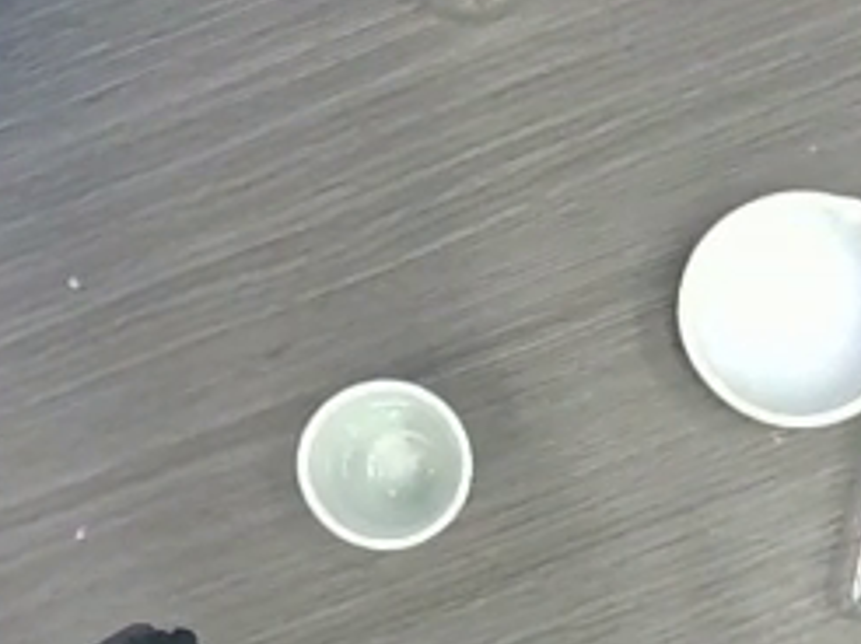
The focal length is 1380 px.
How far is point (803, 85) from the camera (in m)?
0.40
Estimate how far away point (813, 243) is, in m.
0.39
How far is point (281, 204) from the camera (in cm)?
40.0
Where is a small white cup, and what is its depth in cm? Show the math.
Position in the image: (383, 463)
Endpoints: (299, 467), (470, 467)
Size in pixels = 470 − 299 = 171 px
Physical size ≈ 4.5 cm
Depth = focal length × physical size / size in pixels = 1380 × 4.5 / 171 = 36.3 cm
